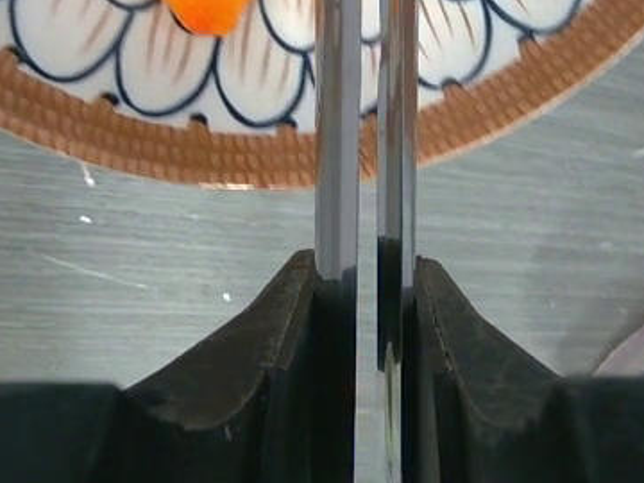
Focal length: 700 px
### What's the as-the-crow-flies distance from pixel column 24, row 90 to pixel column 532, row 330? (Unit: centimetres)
The distance is about 21.5 cm.

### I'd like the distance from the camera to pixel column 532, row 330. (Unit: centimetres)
Close to 28.8 cm.

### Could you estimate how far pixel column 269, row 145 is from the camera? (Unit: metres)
0.170 m, roughly.

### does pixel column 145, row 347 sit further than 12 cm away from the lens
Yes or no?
Yes.

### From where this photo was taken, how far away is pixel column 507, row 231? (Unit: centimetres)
Estimated at 24.8 cm.

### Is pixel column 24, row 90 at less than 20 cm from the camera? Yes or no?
Yes.

